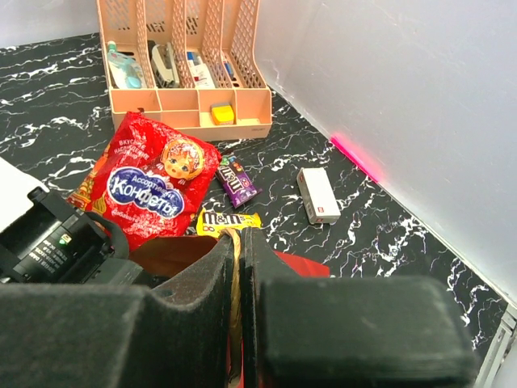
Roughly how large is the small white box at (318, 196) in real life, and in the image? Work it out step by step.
Real size ~ 11.9 cm
Opposite edges: (310, 168), (326, 222)
Apparent size = sqrt((326 - 310)**2 + (222 - 168)**2) = 56 px
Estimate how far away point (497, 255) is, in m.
0.66
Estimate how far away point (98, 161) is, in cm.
50.3
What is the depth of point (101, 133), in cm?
61.8
